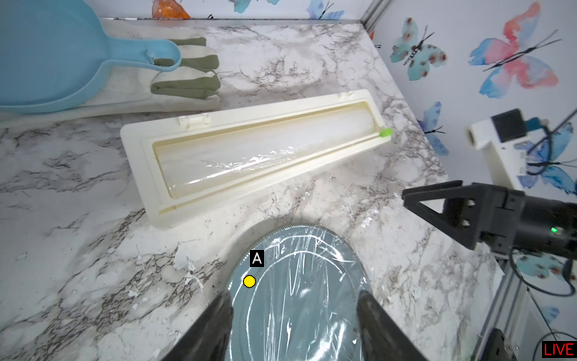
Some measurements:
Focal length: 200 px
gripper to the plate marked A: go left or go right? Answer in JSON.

{"result": "left"}

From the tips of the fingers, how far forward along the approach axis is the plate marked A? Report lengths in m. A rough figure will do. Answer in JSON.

{"result_m": 0.11}

